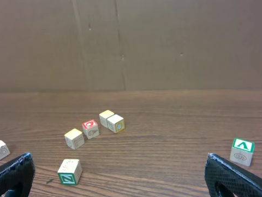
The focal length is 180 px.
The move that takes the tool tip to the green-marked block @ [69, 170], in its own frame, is 0.08m to the left, 0.17m down and 0.15m forward.
